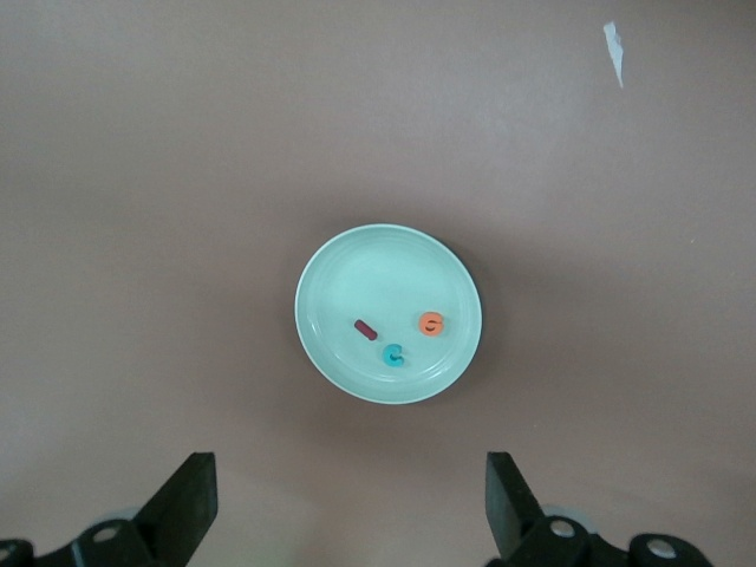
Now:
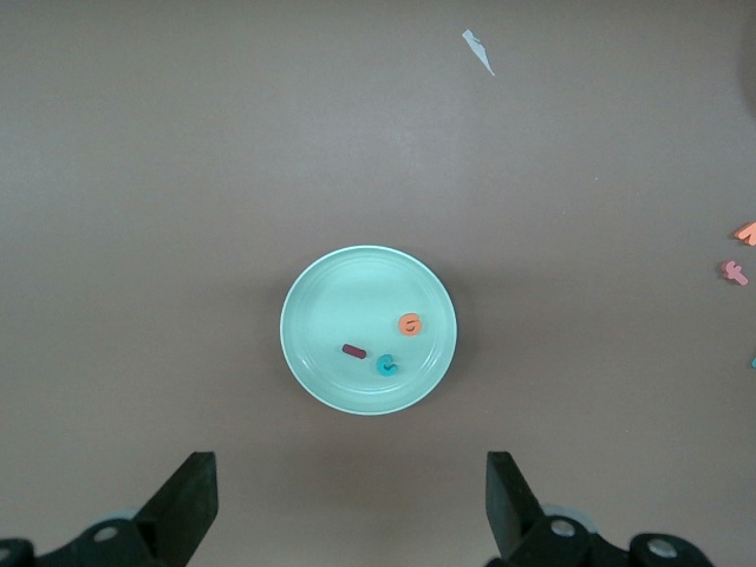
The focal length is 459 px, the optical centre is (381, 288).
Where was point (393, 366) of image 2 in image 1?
[400, 359]
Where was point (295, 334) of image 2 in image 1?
[312, 294]
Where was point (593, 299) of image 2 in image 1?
[634, 365]
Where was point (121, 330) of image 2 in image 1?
[145, 229]
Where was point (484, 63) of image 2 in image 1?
[616, 68]
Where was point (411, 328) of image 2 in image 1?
[431, 328]
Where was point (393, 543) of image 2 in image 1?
[344, 520]
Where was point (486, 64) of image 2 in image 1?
[617, 70]
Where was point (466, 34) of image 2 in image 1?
[607, 28]
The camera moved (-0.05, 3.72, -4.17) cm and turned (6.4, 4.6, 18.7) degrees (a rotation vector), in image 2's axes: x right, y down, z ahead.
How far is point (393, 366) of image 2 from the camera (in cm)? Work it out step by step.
In image 1: (400, 359)
Lens distortion: small
Without the rotation = (400, 359) rotated by (-6.4, -4.6, -18.7) degrees = (394, 407)
Disparity in y = 407 − 366 = 41 px
Pixels from centre = 407 − 288 = 119 px
Depth = (focal length × move down − pixels from centre × move ahead) / disparity = (459 × 3.72 − 119 × (-4.17)) / 41 = (1707.48 − (-496.23)) / 41 = 2203.71 / 41 = 53.7 cm
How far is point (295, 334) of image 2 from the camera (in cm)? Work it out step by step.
In image 1: (312, 294)
Lens distortion: small
Without the rotation = (312, 294) rotated by (-6.4, -4.6, -18.7) degrees = (288, 374)
Disparity in y = 374 − 334 = 40 px
Pixels from centre = 374 − 288 = 86 px
Depth = (focal length × move down − pixels from centre × move ahead) / disparity = (459 × 3.72 − 86 × (-4.17)) / 40 = (1707.48 − (-358.62)) / 40 = 2066.1 / 40 = 51.7 cm
